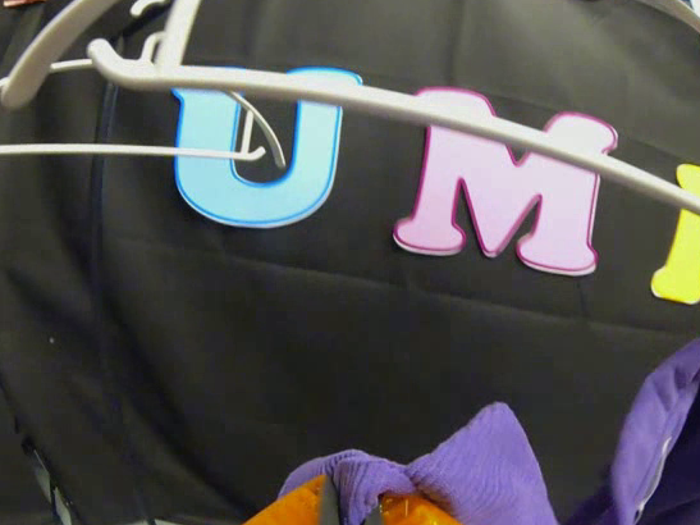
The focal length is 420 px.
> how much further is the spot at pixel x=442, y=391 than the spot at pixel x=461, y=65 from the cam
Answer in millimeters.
Something like 107 mm.
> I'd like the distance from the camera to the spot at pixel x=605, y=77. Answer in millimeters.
Roughly 526 mm from the viewpoint.
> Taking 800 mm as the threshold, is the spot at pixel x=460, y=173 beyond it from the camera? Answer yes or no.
No
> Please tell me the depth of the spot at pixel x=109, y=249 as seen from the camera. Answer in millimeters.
Roughly 691 mm.
